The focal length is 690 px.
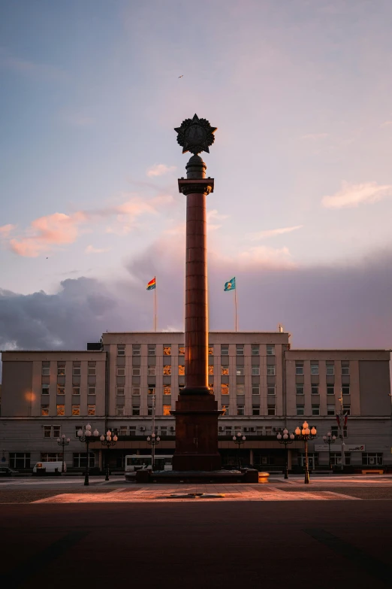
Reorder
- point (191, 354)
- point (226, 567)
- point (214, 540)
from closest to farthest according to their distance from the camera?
point (226, 567), point (214, 540), point (191, 354)

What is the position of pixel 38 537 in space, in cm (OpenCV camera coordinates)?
(-419, 646, 1841)

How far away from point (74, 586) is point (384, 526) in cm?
1159

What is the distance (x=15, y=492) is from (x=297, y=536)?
92.7 feet

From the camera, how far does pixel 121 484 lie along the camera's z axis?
169 ft

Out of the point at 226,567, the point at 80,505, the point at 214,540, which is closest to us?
the point at 226,567

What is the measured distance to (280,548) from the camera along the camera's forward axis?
16188 millimetres

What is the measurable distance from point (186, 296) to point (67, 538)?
119ft

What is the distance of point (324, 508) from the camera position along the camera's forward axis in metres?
27.0

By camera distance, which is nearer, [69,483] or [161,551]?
[161,551]

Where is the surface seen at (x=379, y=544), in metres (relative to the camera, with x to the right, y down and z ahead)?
(4.39, 5.98, 16.53)

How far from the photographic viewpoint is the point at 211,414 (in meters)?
50.9

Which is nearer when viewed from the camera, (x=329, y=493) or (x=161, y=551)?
(x=161, y=551)

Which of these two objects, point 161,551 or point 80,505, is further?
point 80,505

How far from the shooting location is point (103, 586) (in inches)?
471

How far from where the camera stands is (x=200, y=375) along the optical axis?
5216cm

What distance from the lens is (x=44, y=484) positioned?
5475 cm

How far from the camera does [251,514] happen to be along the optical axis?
81.0 ft

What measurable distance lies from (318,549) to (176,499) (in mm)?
18180

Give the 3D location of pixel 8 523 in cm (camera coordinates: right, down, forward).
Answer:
(-595, 728, 2197)

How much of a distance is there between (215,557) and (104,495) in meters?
24.0

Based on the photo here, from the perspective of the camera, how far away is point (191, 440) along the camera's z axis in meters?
50.4

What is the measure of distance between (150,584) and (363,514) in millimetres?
14309
